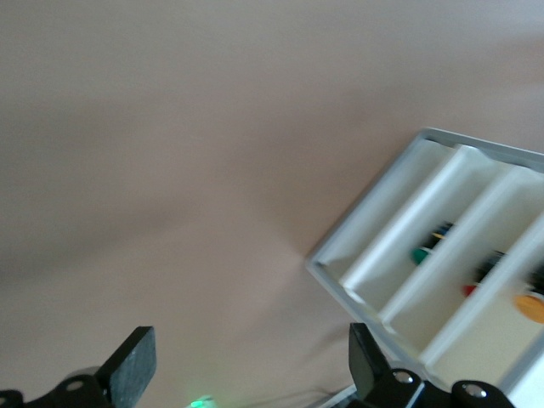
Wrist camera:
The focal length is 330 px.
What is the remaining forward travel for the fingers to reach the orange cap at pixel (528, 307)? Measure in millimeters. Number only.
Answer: 180
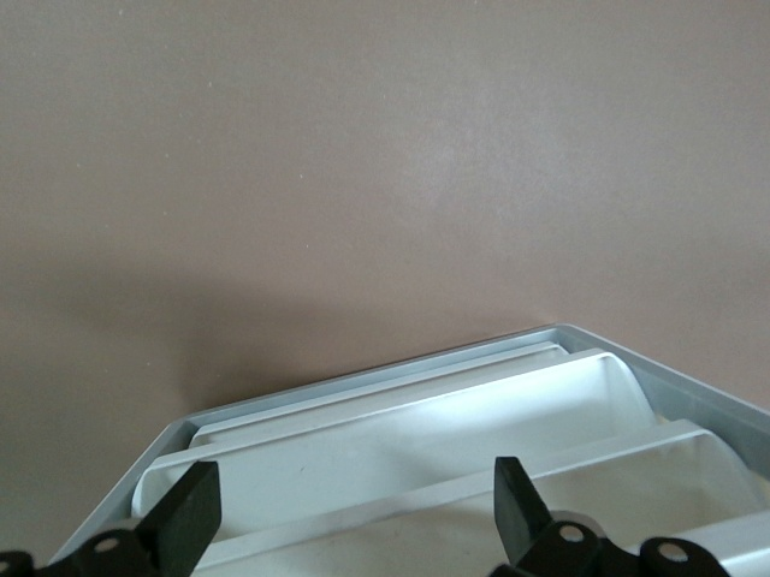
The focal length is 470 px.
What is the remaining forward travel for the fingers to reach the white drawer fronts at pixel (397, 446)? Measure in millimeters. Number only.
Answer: 76
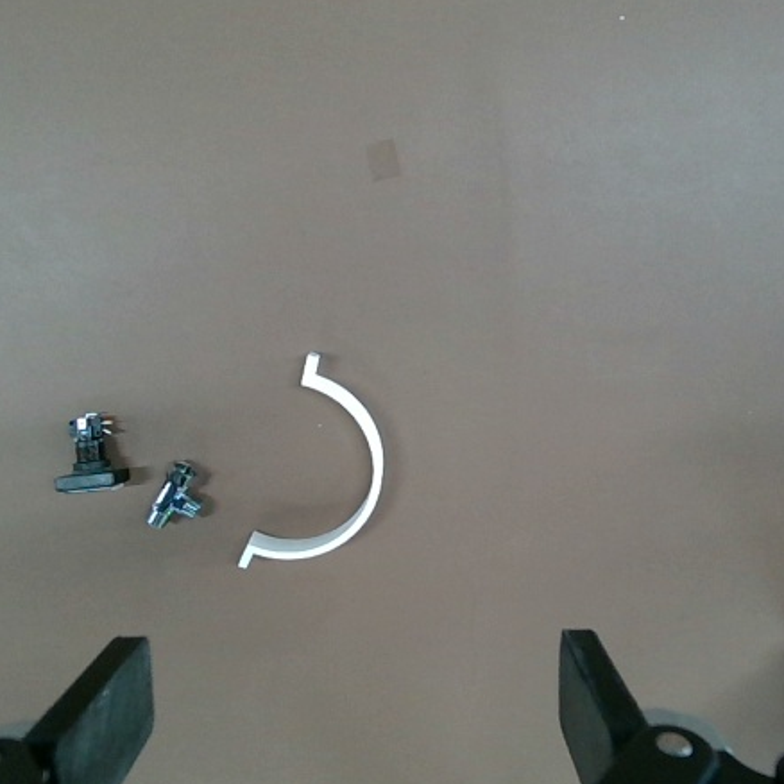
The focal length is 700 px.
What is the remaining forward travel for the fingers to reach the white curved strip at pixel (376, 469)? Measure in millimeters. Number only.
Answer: 420
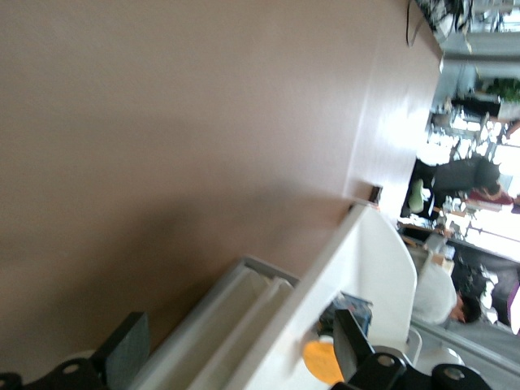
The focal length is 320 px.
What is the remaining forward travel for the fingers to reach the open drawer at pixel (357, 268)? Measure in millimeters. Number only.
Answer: 238
